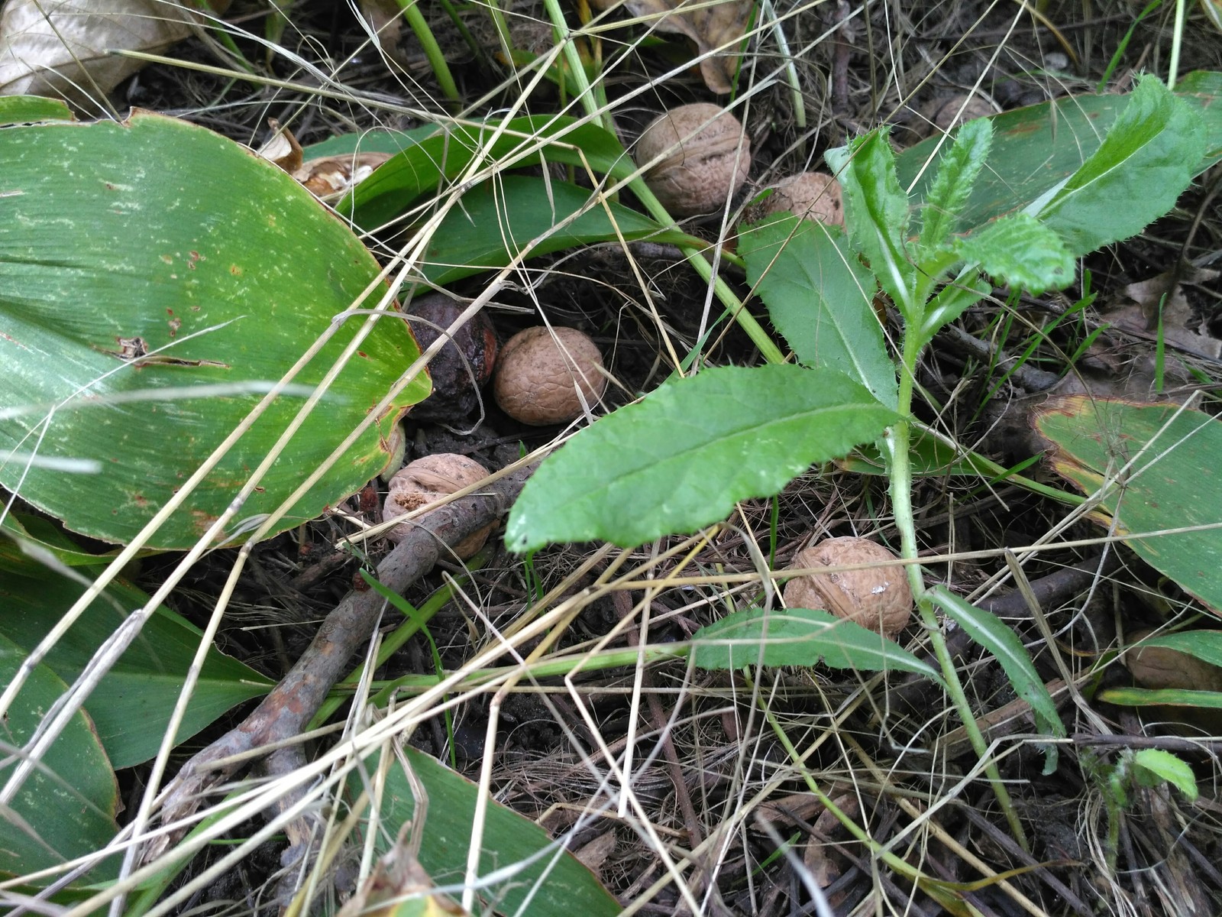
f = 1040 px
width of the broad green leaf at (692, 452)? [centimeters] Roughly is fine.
3 centimeters.
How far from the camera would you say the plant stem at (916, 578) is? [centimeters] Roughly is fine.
28 centimeters.
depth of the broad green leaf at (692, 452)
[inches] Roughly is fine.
10 inches.
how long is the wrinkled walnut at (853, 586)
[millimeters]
37 millimeters.
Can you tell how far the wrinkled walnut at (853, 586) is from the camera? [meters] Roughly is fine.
0.30 meters.
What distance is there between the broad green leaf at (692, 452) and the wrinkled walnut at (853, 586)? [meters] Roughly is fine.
0.08 meters.
